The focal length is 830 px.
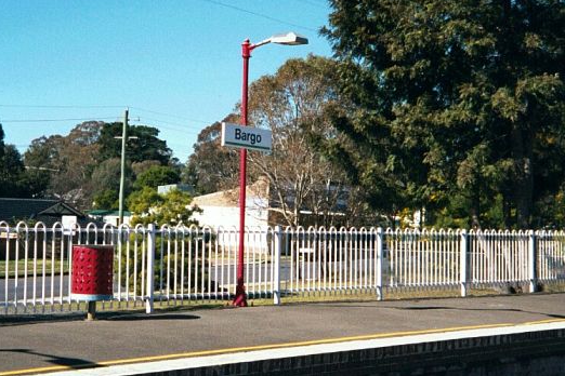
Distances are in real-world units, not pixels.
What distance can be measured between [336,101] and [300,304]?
21.3 metres

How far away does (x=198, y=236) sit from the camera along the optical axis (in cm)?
1373

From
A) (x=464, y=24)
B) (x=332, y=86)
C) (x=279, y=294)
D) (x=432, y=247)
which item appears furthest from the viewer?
(x=332, y=86)

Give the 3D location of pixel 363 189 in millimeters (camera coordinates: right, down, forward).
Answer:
(2588, 50, 26705)

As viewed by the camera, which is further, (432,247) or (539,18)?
(539,18)

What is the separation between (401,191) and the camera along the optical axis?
24921 mm

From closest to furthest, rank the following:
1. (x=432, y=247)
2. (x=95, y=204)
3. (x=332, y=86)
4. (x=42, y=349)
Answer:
(x=42, y=349), (x=432, y=247), (x=332, y=86), (x=95, y=204)

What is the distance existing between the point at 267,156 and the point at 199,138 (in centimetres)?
3319

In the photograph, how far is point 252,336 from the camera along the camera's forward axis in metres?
10.4

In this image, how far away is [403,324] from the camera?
12454 millimetres

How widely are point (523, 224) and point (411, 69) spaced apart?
538 cm

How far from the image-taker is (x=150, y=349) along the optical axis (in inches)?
358

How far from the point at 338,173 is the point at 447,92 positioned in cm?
1112

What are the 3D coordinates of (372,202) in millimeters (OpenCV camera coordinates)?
(2749, 443, 25328)

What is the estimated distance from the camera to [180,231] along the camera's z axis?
13227mm

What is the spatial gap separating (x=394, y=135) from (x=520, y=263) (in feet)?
17.4

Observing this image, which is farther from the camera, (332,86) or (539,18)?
(332,86)

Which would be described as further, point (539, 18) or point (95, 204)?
point (95, 204)

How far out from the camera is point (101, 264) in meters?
11.2

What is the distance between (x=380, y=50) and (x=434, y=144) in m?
3.29

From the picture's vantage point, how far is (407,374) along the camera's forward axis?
958 cm

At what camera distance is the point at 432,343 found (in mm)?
9819

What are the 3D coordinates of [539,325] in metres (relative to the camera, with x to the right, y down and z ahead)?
(3.66, 1.97, 12.01)
